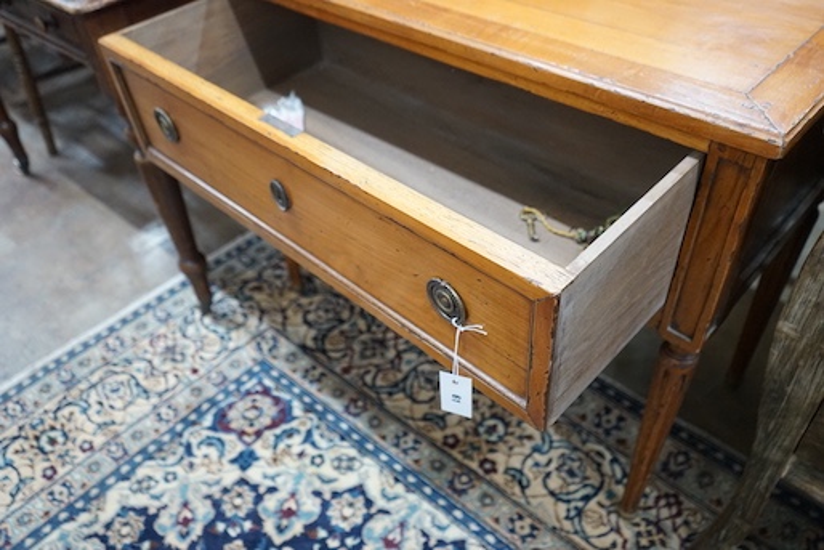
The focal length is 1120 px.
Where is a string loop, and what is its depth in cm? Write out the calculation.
Location: (457, 339)
Opposite edges: (452, 374), (468, 324)
Apparent size = sqrt((468 - 452)**2 + (374 - 324)**2) = 52 px
Actual size ~ 5.9 cm
Distance from the camera = focal length * actual size / apparent size = 1120 * 5.9 / 52 = 127.1 cm
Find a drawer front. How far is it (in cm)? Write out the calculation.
Location: (356, 246)
Opposite edges: (125, 82), (545, 368)
Apparent size = sqrt((545 - 125)**2 + (368 - 82)**2) = 508 px
Actual size ~ 61.9 cm
Distance from the camera = focal length * actual size / apparent size = 1120 * 61.9 / 508 = 136.5 cm
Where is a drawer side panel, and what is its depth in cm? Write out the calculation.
Location: (619, 286)
Opposite edges: (549, 420), (696, 154)
Apparent size = sqrt((696 - 549)**2 + (420 - 154)**2) = 304 px
Actual size ~ 33.1 cm
Distance from the camera = focal length * actual size / apparent size = 1120 * 33.1 / 304 = 121.9 cm
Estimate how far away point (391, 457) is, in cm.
176.6
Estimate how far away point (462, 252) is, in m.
1.17
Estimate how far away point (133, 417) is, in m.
1.87
